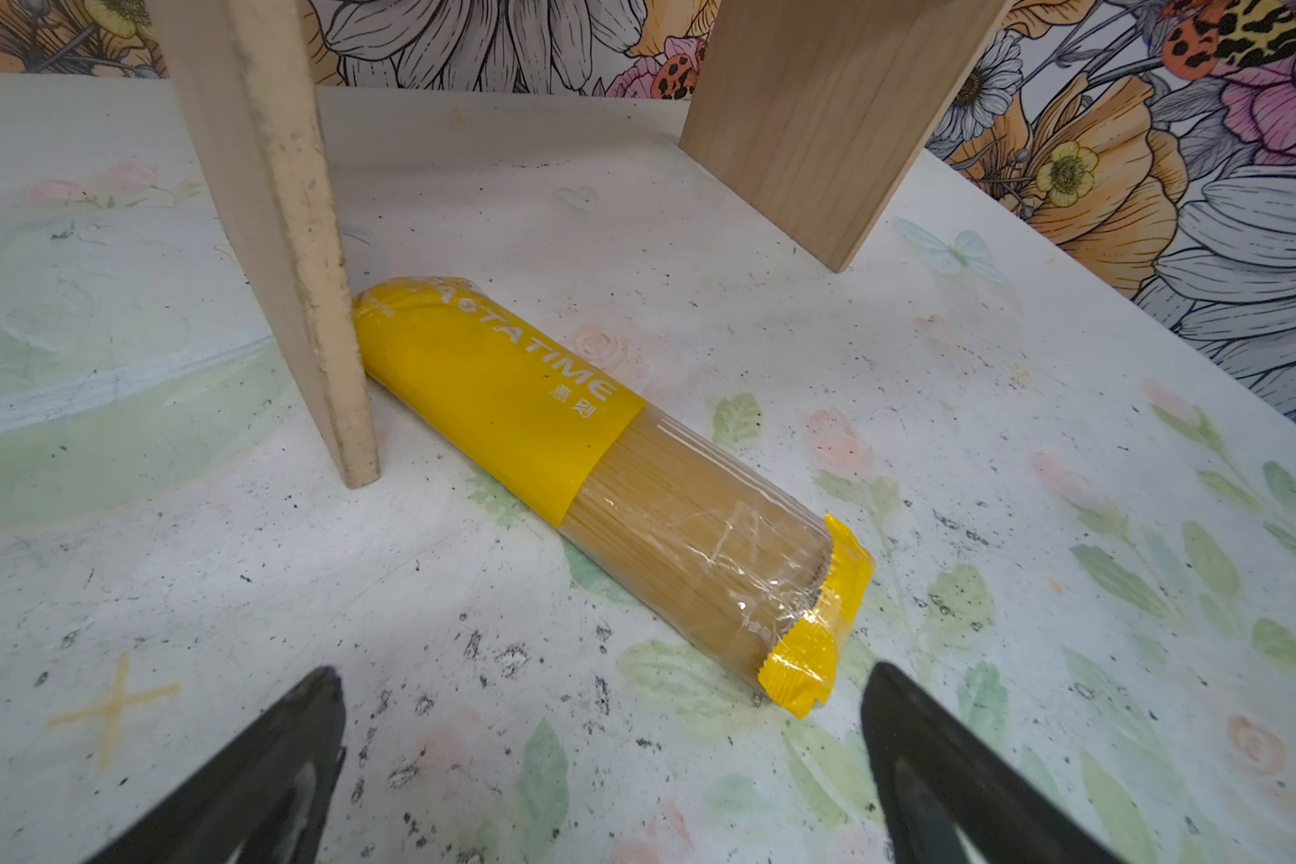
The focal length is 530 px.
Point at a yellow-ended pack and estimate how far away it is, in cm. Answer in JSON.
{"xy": [752, 574], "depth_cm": 20.9}
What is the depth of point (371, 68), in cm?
47.0
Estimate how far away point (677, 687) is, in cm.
20.8
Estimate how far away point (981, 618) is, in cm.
25.8
